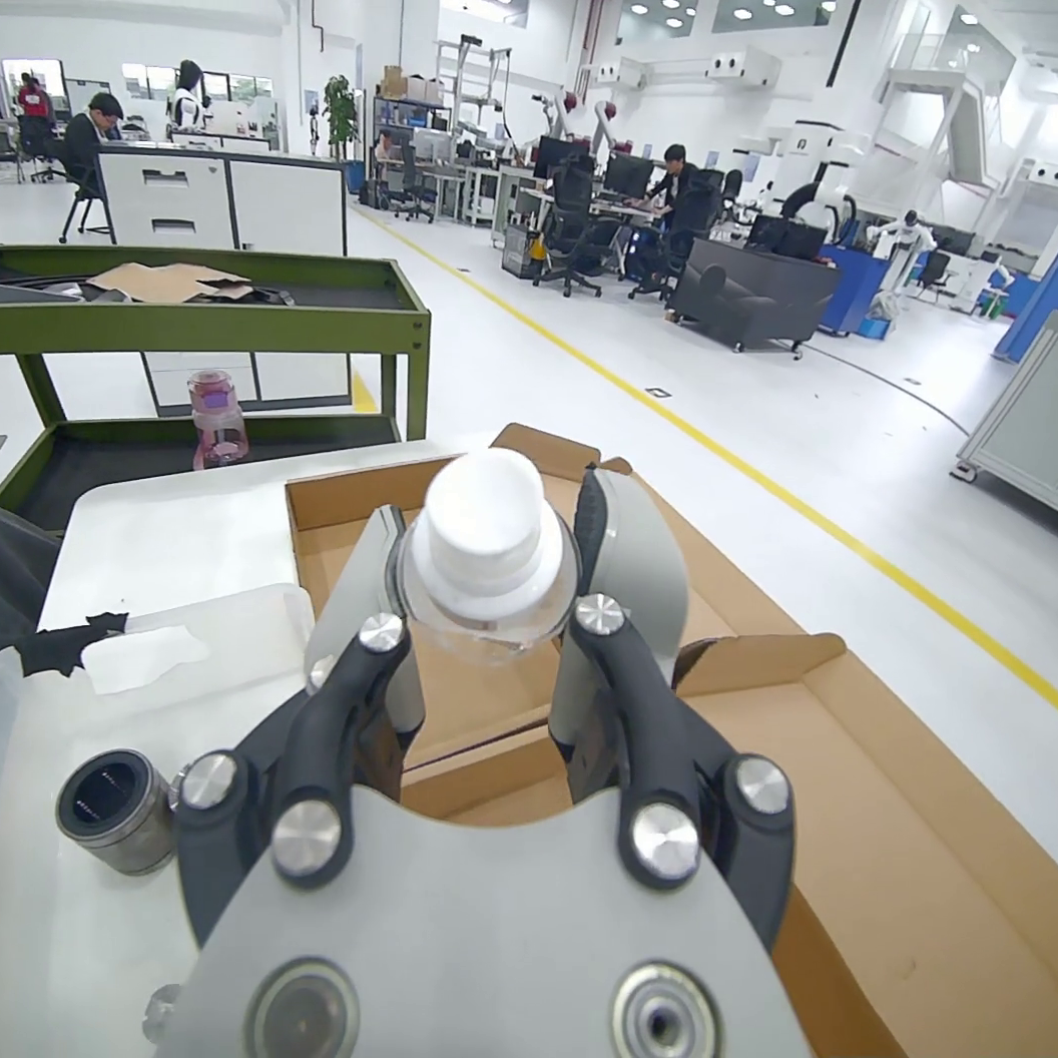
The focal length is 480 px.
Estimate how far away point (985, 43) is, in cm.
410.0
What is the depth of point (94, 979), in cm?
24.1
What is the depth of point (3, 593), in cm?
47.8
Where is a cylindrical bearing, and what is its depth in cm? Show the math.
Location: (129, 832)
Opposite edges: (94, 854), (154, 768)
Span in the image = √((154 - 94)² + (854 - 768)²) = 105 px
Real span ≈ 5.4 cm
Depth = focal length × real span / span in the image = 480 × 5.4 / 105 = 24.7 cm
